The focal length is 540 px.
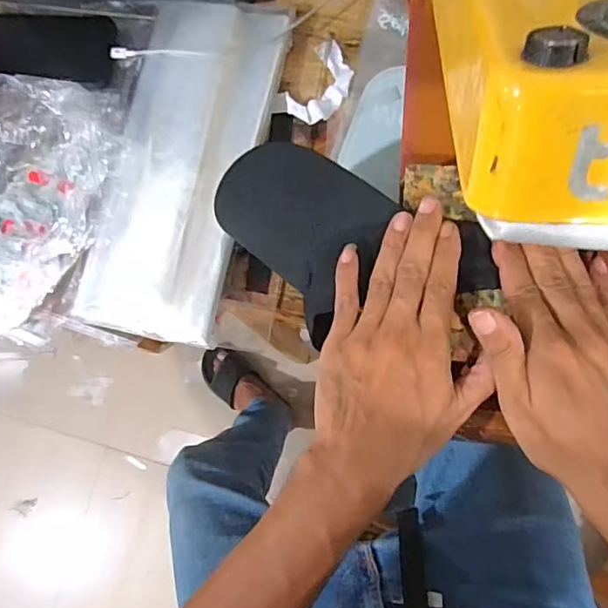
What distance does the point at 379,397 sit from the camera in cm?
32.5

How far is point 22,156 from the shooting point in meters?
0.592

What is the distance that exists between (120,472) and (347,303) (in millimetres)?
1162

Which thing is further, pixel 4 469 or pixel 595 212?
pixel 4 469

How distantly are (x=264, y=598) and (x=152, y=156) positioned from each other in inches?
17.27

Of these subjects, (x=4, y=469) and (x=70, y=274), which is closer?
(x=70, y=274)

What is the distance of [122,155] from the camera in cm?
57.1

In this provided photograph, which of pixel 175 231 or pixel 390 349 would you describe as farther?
pixel 175 231

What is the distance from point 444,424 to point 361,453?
0.058m

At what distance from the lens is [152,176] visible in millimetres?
564

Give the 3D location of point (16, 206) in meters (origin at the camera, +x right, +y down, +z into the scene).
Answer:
(-0.301, -0.100, 0.580)

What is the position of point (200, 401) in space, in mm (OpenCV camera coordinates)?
(-249, 237, 1288)

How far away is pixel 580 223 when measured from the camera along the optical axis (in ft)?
0.429

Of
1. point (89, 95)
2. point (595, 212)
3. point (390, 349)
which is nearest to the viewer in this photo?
point (595, 212)

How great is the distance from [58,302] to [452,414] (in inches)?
16.79

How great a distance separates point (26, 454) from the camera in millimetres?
1394

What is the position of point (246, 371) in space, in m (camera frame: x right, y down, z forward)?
(-0.133, 0.159, 1.236)

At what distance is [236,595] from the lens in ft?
1.026

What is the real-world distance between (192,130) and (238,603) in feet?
1.462

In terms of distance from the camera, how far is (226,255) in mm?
533

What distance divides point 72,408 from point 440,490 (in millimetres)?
1067

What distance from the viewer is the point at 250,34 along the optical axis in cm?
58.4

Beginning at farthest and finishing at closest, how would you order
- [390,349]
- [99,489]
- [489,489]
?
[99,489]
[489,489]
[390,349]
